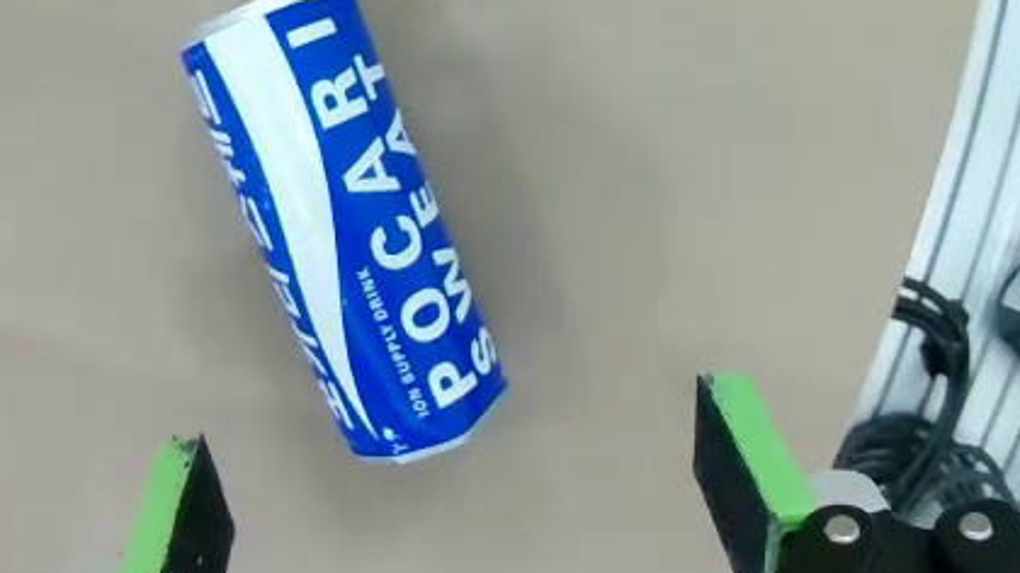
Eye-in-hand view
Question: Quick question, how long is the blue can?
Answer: 13.3 cm

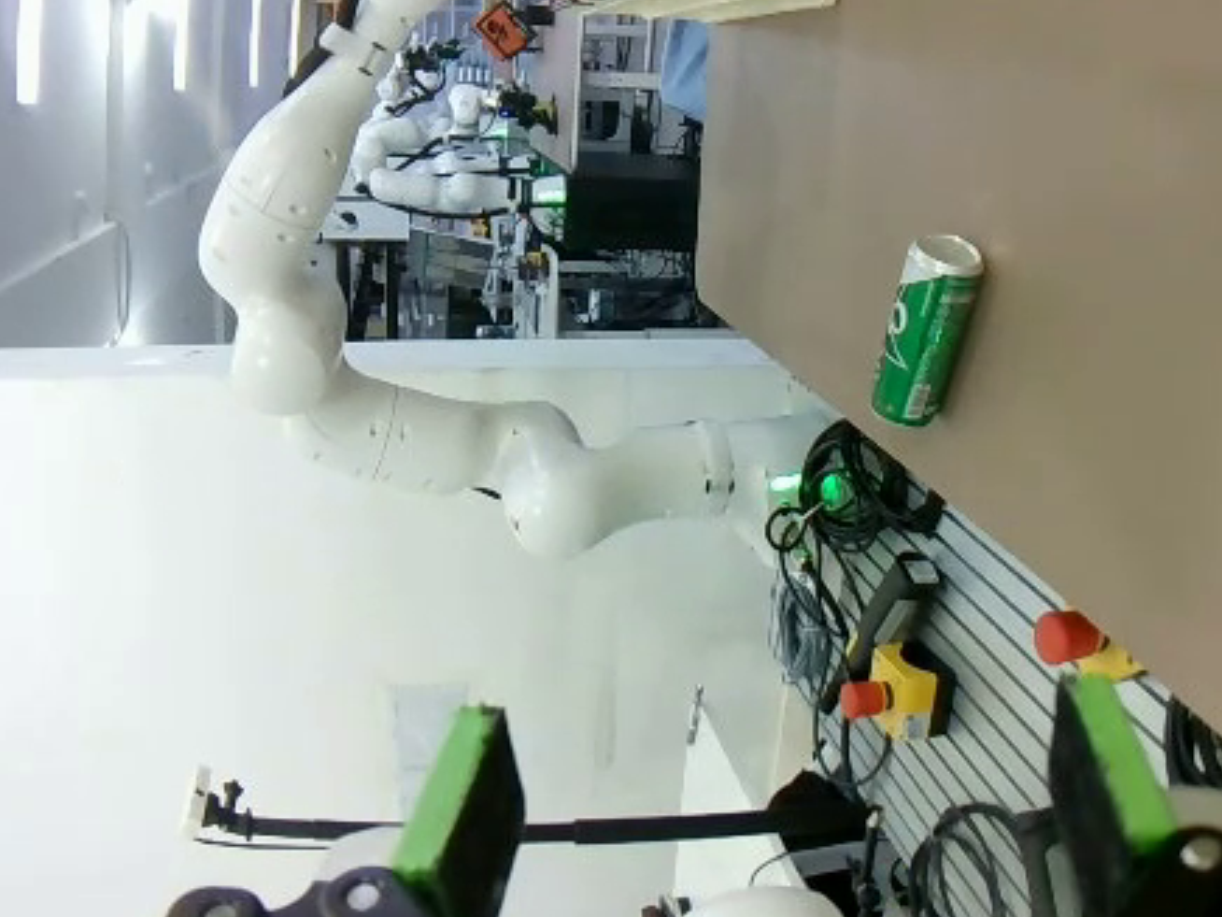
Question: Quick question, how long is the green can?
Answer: 14.0 cm

